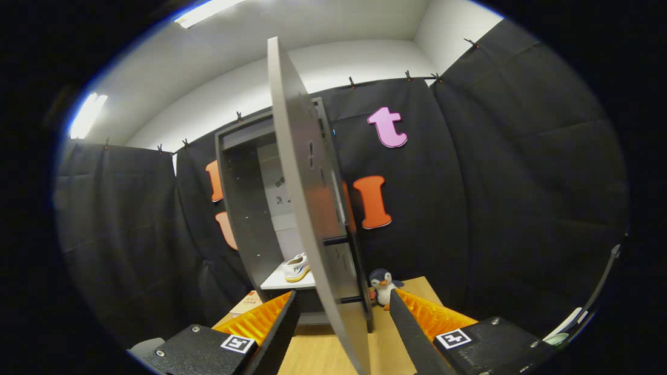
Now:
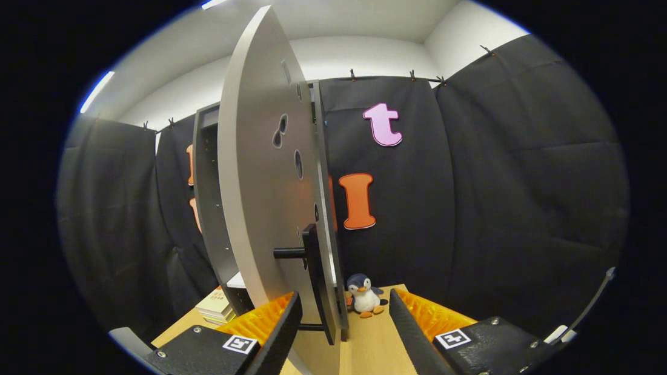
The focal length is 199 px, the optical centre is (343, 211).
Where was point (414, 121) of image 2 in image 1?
[416, 120]
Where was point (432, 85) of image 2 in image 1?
[428, 82]
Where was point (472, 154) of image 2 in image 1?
[474, 146]
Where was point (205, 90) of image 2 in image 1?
[211, 111]
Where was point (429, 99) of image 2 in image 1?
[428, 97]
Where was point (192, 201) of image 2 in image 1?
[221, 215]
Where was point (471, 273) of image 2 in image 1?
[488, 261]
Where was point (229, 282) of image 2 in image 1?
[263, 285]
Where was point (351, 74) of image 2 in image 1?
[350, 81]
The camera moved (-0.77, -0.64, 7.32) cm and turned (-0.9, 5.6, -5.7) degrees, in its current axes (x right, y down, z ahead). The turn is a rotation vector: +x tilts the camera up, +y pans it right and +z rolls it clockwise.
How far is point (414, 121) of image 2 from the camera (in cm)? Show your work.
Match in image 1: (416, 120)
Lens distortion: too large to triangulate
Depth ~ 91.6 cm
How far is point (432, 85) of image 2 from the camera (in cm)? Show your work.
Match in image 1: (428, 82)
Lens distortion: too large to triangulate
Depth ~ 88.1 cm
